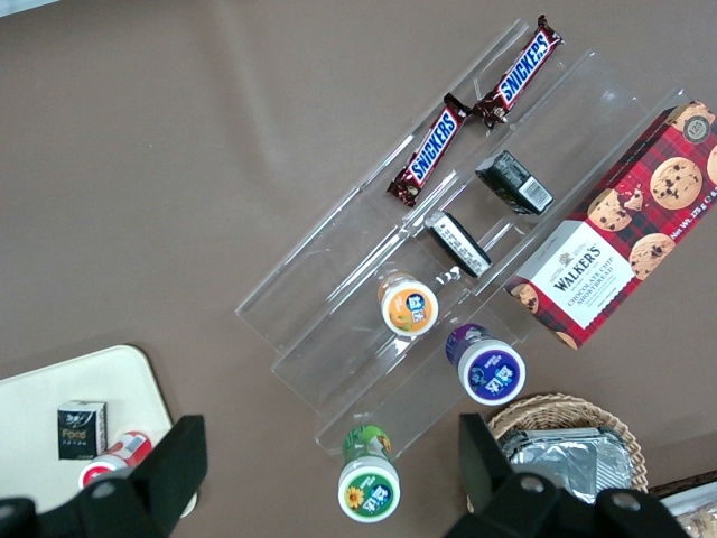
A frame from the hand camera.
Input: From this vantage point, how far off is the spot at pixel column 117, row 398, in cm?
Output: It's 57.3 centimetres away.
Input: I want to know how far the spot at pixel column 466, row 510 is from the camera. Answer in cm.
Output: Looks like 64.5 centimetres.
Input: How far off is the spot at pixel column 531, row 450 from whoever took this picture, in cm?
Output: Roughly 51.8 centimetres from the viewpoint.
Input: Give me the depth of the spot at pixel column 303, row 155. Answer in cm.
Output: Estimated at 55.3 centimetres.
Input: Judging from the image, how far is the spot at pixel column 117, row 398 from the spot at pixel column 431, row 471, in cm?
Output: Somewhere around 42.2 centimetres.
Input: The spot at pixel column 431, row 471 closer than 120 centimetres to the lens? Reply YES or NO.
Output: YES
